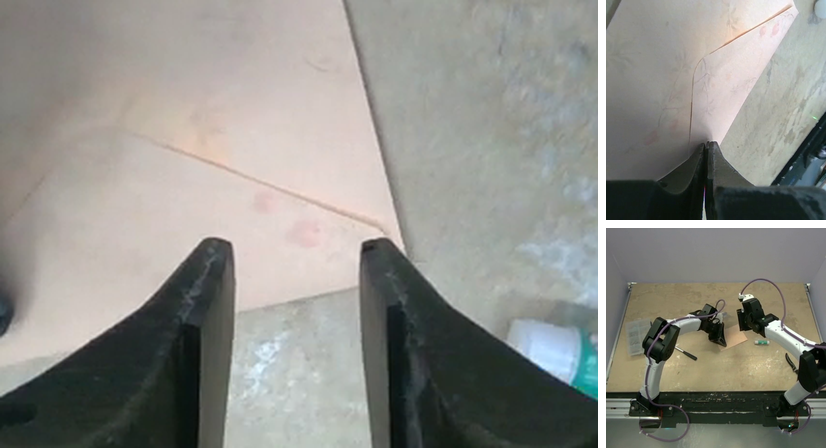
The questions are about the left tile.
Prompt: Let me know the depth of the envelope @ [225, 97]. (Unit: cm) Tell me briefly.
Response: About 24.8 cm.

Prompt: Work out which of the point at [169, 329] and the point at [225, 17] is closer to the camera. Answer in a sentence.
Response: It looks like the point at [169, 329] is nearer.

Prompt: Has the point at [95, 195] got more than 40 cm of space between it and the camera? Answer yes or no.
Response: no

Prompt: Camera distance of the point at [261, 263] (cm)? Tell me briefly.
Response: About 26.0 cm from the camera.

Prompt: What's the range from the camera to the point at [589, 107] (cm)? Answer in a sentence.
Response: The depth is 24.8 cm.

Prompt: In this picture, how far from the camera is the point at [126, 203] (cm)? Tell me briefly.
Response: Somewhere near 25.6 cm.

Prompt: What distance separates the point at [165, 430] from the camera (cm)? Tell me briefly.
Response: Somewhere near 10.6 cm.

Prompt: distance between the envelope @ [225, 97] and the point at [165, 430] (cm)? Answer in a sentence.
Response: I'd say 15.5 cm.

